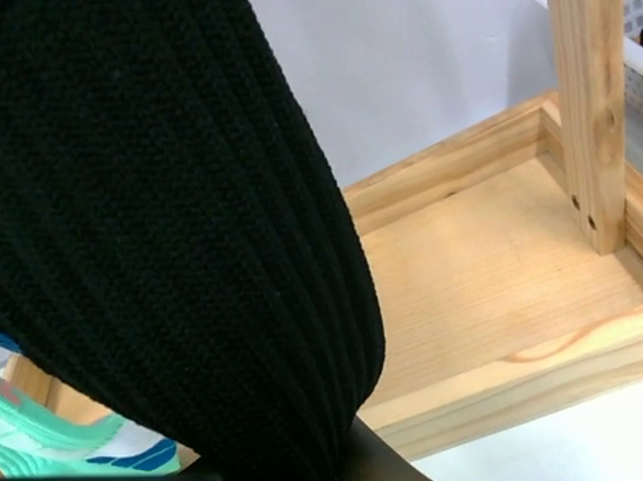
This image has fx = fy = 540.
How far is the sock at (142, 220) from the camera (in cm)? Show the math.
True size ≈ 4.8 cm
Edges: (59, 377), (253, 16)
Size in pixels = √((253 - 59)² + (377 - 16)²) = 410 px
Depth = focal length · true size / size in pixels = 540 · 4.8 / 410 = 6.3 cm
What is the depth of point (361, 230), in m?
0.49
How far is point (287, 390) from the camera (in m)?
0.08
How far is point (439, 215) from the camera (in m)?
0.46
